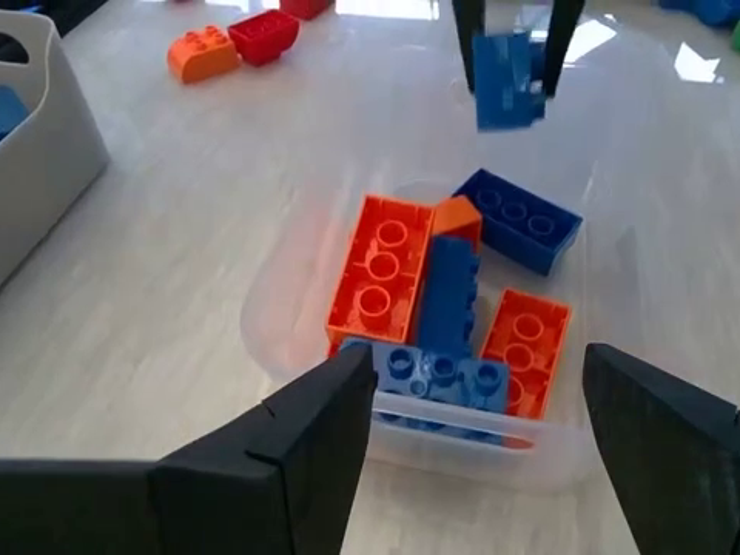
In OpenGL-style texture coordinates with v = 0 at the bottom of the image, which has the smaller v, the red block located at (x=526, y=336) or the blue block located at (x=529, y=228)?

the red block

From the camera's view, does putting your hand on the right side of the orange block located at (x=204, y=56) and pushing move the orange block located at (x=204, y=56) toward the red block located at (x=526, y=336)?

no

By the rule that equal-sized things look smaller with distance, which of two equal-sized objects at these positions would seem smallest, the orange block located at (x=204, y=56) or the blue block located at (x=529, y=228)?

the orange block

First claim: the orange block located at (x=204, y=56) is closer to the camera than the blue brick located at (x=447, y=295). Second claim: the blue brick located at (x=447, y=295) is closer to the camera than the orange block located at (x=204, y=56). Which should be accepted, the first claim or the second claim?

the second claim

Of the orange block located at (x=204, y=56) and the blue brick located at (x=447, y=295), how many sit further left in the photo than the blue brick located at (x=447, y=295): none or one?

one

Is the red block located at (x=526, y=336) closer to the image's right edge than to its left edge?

yes

